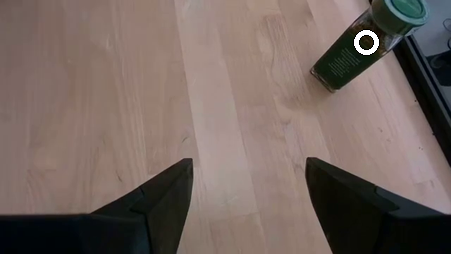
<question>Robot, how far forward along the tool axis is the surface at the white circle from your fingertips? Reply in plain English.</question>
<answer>Along the tool axis, the surface at the white circle sits beyond the tool tip by 12.8 centimeters.</answer>
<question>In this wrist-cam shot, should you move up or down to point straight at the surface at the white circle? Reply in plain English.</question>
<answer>In the gripper's camera frame, the direction toward the surface at the white circle is up.</answer>
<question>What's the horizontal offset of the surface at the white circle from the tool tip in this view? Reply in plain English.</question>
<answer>The left/right gap between the gripper fingers and the surface at the white circle measures 11.8 centimeters to the right.</answer>
